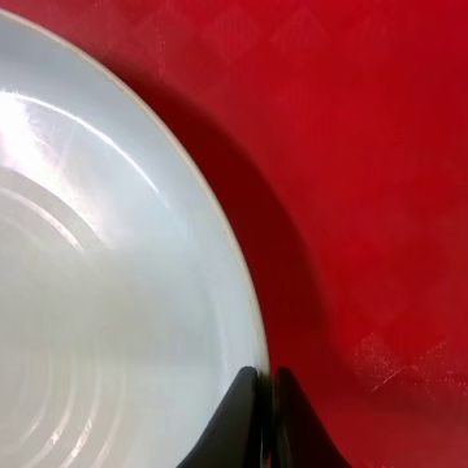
Question: What move in the plane normal to the approach direction makes the tool tip face the plate at [35, 260] head-on?
Answer: Left: 0.061 metres / up: 0.018 metres.

Question: What is the distance between the camera and the plate at [35, 260]?
Answer: Approx. 0.111 metres.

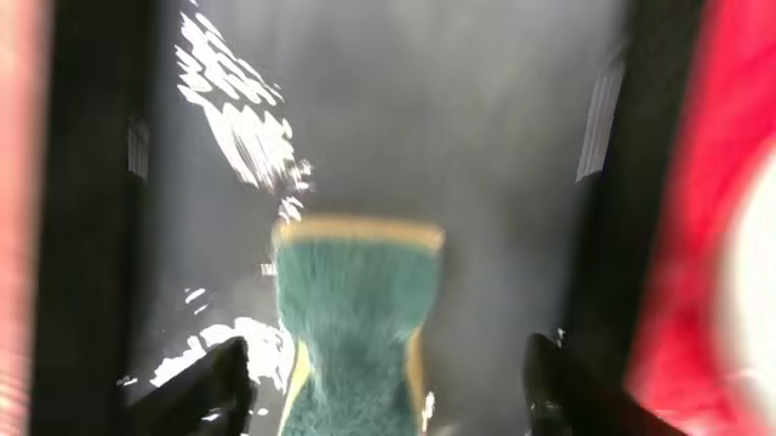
Question: What is the distance between the camera and the green sponge?
Answer: Approx. 0.131 metres.

